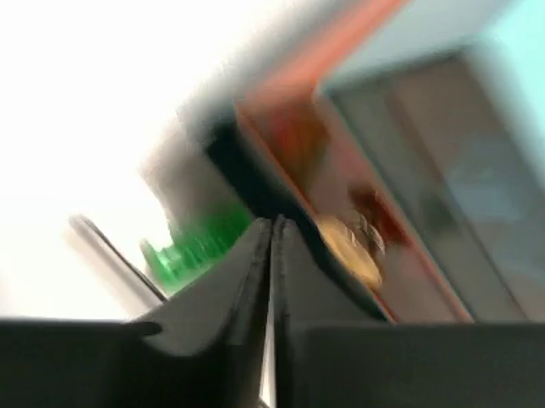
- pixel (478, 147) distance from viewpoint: 6 inches.
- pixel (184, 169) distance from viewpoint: 14 inches.
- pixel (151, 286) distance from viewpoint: 13 inches.
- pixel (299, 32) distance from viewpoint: 15 inches.
